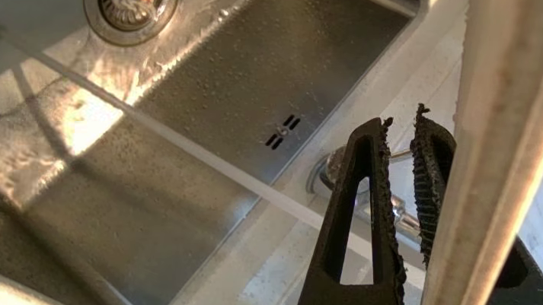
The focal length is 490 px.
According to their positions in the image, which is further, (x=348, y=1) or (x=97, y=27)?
(x=348, y=1)

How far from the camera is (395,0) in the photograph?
57.5 centimetres

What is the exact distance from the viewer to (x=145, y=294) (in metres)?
0.464

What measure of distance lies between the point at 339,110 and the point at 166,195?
0.636 ft

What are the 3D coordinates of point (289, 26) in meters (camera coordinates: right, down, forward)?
(0.021, -0.147, 0.579)

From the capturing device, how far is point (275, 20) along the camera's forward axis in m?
0.585

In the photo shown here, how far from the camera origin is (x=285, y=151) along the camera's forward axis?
0.502 metres

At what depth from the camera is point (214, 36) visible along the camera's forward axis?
583 millimetres

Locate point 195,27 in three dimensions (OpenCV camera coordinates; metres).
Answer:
(-0.083, -0.140, 0.571)

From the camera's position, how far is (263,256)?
53.3cm

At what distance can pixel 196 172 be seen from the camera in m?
0.517

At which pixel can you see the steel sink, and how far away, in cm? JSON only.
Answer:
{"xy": [210, 76], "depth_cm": 55.5}

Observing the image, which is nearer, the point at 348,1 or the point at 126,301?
the point at 126,301

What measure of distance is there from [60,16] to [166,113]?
13.5 cm

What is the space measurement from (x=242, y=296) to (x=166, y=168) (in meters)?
0.155

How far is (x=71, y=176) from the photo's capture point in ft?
1.733

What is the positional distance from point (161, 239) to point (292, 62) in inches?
9.06
